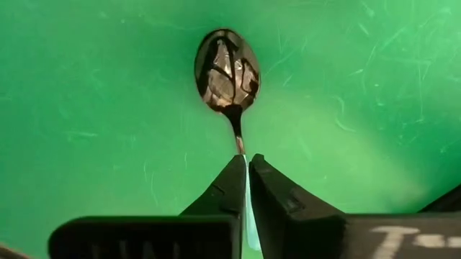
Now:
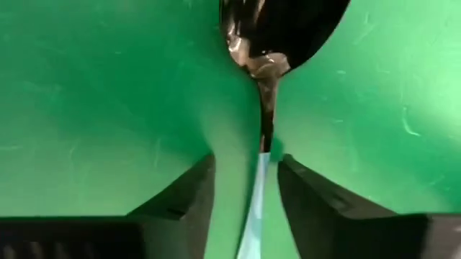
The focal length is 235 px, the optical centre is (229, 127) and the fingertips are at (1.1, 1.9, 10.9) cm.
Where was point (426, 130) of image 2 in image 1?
[356, 128]
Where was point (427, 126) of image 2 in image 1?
[357, 125]
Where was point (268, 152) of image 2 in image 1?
[244, 154]
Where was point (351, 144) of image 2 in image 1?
[303, 142]
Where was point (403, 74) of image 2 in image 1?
[324, 95]
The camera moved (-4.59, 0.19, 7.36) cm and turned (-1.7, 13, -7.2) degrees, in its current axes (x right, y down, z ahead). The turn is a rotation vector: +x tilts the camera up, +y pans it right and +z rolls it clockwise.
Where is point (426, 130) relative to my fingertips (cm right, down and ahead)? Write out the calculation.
In image 1: (356, 128)
Lens distortion: small
With the camera's turn undone = (356, 128) rotated by (1.7, -13, 7.2) degrees = (293, 133)
Disparity in x = 293 - 426 = -133 px
Pixels from centre = 293 - 229 = 64 px
Depth = (focal length · move right - pixels from centre · move ahead) / disparity = (235 · (-4.59) - 64 · 7.36) / (-133) = (-1078.65 - 471.04) / (-133) = -1549.69 / (-133) = 11.7 cm
Right of the camera = (x - centre x) · depth / focal length = (426 - 229) · 11.7 / 235 = 9.8 cm
Down from the camera = (y - centre y) · depth / focal length = (130 - 127) · 11.7 / 235 = 0.1 cm
From the fingertips = (right, down, depth) - fingertips = (9.8, 0.1, 11.7) - (1.1, 1.9, 10.9) = (8.7, -1.8, 0.8) cm
Between the fingers? no
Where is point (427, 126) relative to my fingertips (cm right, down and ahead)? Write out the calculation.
In image 1: (357, 125)
Lens distortion: small
With the camera's turn undone = (357, 125) rotated by (1.7, -13, 7.2) degrees = (294, 130)
Disparity in x = 294 - 427 = -133 px
Pixels from centre = 294 - 229 = 65 px
Depth = (focal length · move right - pixels from centre · move ahead) / disparity = (235 · (-4.59) - 65 · 7.36) / (-133) = (-1078.65 - 478.4) / (-133) = -1557.05 / (-133) = 11.7 cm
Right of the camera ≈ 10.0 cm
Down from the camera ≈ 0.0 cm
From the fingertips = (right, down, depth) - fingertips = (10.0, 0.0, 11.7) - (1.1, 1.9, 10.9) = (8.9, -1.9, 0.8) cm
Between the fingers? no
